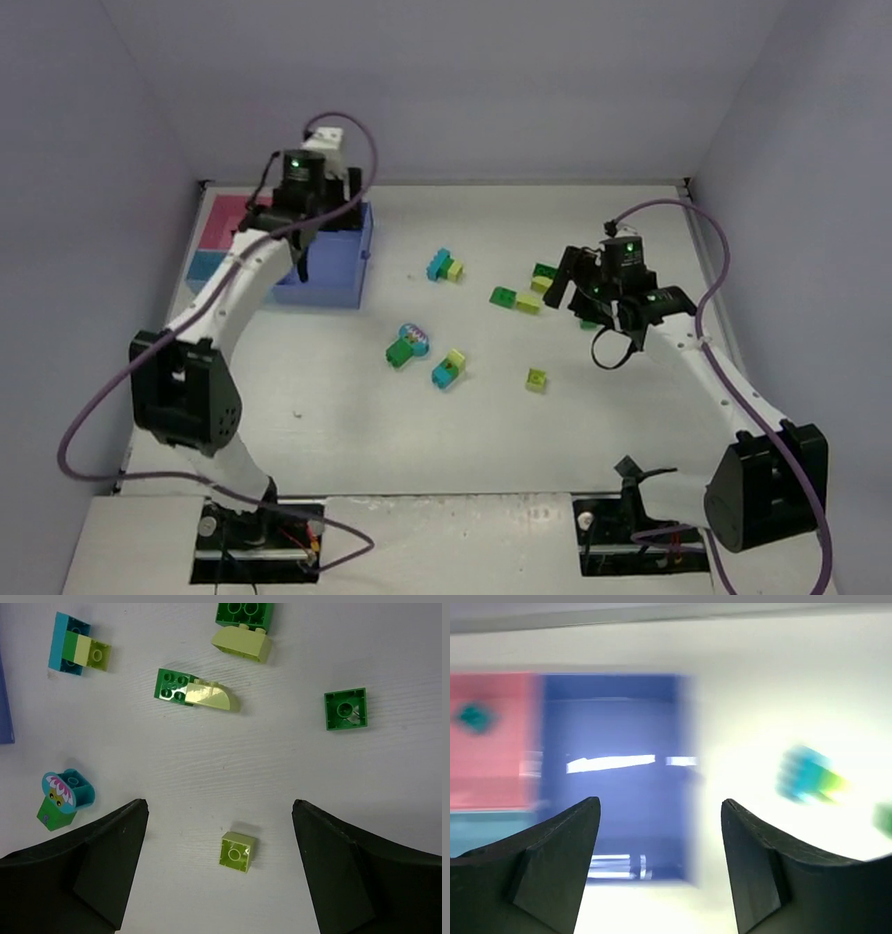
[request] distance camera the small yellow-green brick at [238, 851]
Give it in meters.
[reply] It's about 0.277 metres away.
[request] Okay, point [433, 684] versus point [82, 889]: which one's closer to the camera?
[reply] Point [82, 889], by the look of it.
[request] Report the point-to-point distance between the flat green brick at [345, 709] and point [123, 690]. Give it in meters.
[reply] About 0.245 metres apart.
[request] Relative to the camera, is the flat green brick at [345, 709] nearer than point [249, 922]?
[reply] Yep
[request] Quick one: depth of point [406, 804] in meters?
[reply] Looks like 0.235 metres.
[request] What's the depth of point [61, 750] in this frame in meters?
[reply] Maybe 0.374 metres.
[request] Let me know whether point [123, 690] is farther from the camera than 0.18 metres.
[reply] Yep
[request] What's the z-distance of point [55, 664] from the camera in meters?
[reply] Looks like 0.315 metres.
